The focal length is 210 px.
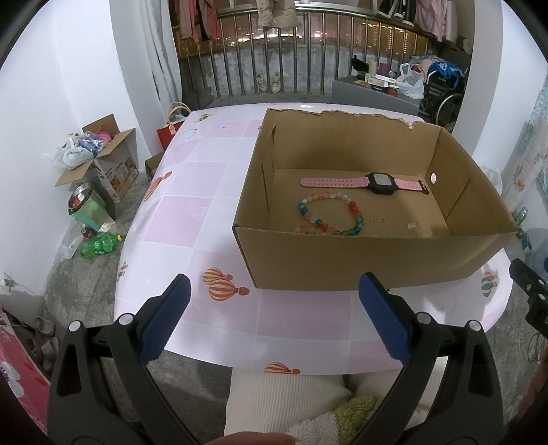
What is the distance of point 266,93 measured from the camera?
2.060m

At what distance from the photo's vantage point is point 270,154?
295 millimetres

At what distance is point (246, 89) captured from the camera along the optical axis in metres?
2.044

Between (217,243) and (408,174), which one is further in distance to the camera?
(408,174)

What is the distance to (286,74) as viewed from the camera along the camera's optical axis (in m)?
1.885

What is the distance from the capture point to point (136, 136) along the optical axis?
3.296ft

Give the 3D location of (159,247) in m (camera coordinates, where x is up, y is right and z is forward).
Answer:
(-0.042, -0.167, 0.269)

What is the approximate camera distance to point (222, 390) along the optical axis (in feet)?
1.603

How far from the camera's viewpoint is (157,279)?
0.782 feet

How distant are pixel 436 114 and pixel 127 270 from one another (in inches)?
78.72

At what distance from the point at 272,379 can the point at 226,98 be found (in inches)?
97.81

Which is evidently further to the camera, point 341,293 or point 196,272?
point 196,272

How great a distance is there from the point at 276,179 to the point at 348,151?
128mm

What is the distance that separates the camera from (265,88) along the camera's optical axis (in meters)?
2.017

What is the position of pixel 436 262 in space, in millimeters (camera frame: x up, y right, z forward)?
(-44, 161, 161)

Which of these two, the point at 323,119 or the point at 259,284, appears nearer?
the point at 259,284

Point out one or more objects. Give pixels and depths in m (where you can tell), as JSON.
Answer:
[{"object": "open cardboard box", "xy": [360, 260], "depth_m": 0.161}, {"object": "multicoloured bead bracelet", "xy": [331, 217]}, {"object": "table", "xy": [192, 246], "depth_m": 0.268}, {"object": "pink-strapped watch", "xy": [368, 182], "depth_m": 0.311}]

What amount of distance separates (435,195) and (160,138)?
143.1 centimetres
